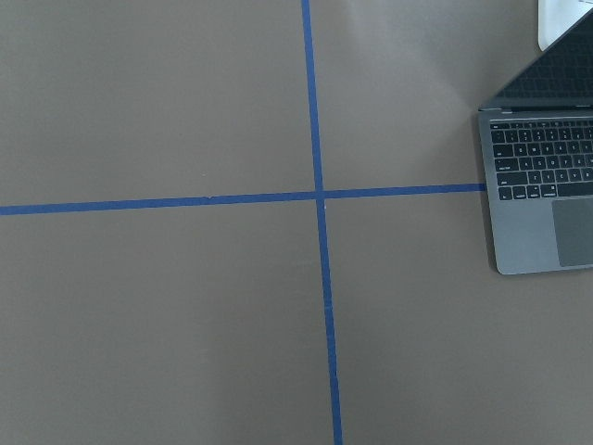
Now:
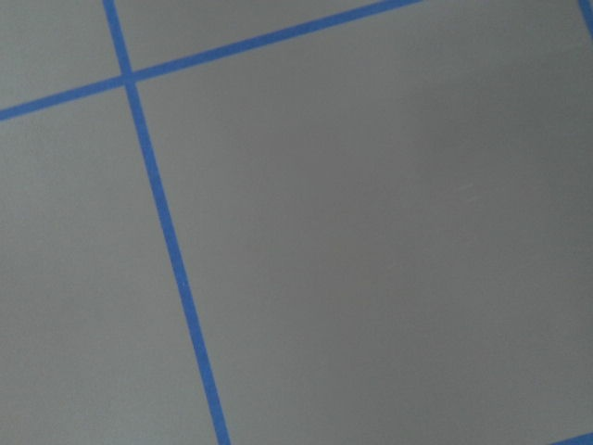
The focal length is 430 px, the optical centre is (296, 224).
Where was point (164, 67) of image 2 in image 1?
[0, 209]
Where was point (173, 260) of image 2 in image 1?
out of view
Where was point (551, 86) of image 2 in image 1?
[283, 289]
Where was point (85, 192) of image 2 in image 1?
out of view
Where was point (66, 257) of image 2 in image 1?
out of view
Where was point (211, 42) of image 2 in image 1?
[42, 199]
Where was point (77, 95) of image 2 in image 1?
out of view
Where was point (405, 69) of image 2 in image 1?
[182, 253]
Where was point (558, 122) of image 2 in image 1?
[281, 316]
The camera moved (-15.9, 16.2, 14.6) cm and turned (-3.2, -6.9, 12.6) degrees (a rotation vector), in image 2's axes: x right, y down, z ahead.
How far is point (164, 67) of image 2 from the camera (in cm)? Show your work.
In image 1: (0, 209)
Lens distortion: small
Without the rotation = (0, 209) rotated by (3.2, 6.9, -12.6) degrees = (72, 242)
Shift in y = 242 - 67 = 175 px
Pixels from centre = 242 - 224 = 18 px
Depth = (focal length × move down - pixels from centre × move ahead) / shift = (430 × 16.2 - 18 × 14.6) / 175 = (6966 - 262.8) / 175 = 6703.2 / 175 = 38.3 cm
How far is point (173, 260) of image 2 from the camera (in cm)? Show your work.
In image 1: out of view, so can't triangulate
Depth ≈ 37.1 cm
